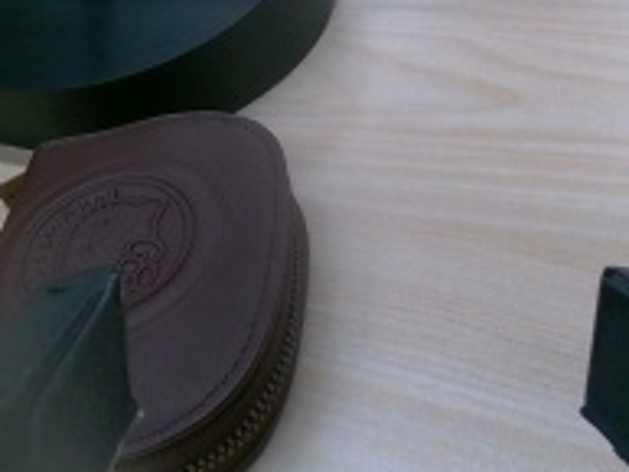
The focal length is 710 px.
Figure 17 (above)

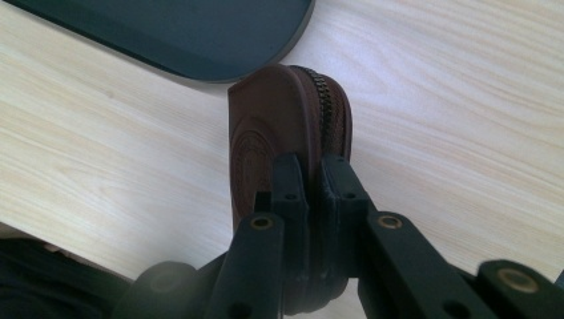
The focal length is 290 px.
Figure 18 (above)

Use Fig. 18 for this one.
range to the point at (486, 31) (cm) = 20.5
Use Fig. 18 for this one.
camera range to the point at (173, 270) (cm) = 6.1
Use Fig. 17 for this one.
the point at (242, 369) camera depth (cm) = 14.7
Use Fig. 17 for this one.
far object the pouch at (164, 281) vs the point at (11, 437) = pouch at (164, 281)
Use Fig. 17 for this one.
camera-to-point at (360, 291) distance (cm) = 18.7
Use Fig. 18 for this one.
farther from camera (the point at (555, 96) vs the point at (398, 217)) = point at (555, 96)
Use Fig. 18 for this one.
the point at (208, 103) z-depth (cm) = 23.0
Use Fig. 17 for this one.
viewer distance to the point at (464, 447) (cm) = 15.5
